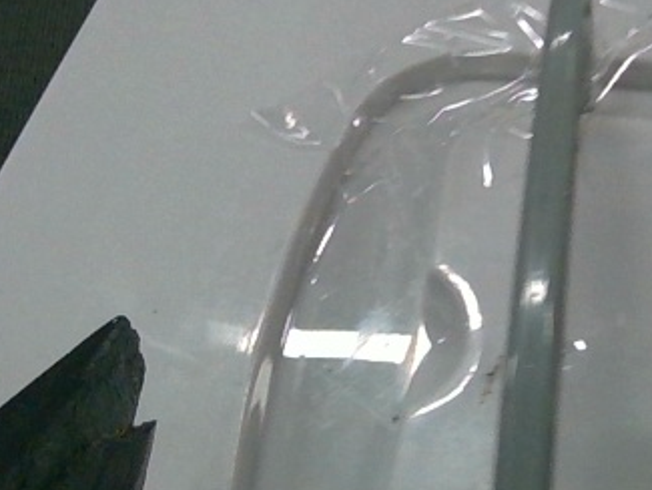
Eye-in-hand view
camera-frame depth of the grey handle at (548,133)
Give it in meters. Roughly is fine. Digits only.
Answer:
0.11
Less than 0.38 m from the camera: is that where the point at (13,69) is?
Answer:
yep
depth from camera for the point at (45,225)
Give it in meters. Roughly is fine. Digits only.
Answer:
0.15
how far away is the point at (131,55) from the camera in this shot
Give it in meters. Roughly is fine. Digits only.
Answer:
0.17
